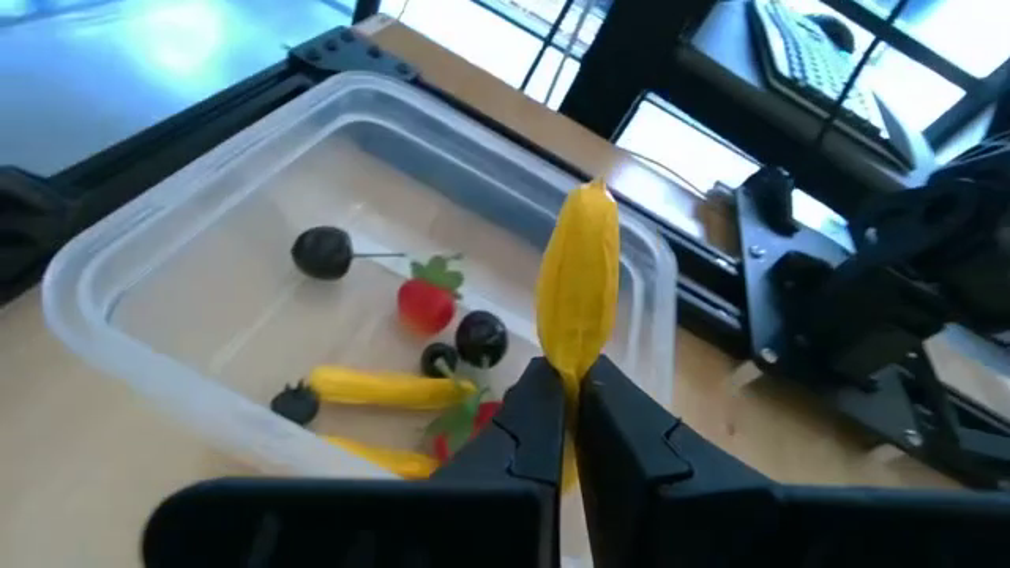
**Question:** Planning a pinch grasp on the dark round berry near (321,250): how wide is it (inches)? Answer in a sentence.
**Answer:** The true width of the dark round berry near (321,250) is 1.0 inches.

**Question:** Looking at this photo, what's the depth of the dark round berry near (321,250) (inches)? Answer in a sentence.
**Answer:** In this image, the depth of the dark round berry near (321,250) is roughly 8.9 inches.

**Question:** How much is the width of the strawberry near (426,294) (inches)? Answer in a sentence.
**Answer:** The true width of the strawberry near (426,294) is 1.0 inches.

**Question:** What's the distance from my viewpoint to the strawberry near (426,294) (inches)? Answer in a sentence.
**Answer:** The distance between the camera and the strawberry near (426,294) comes out to 9.2 inches.

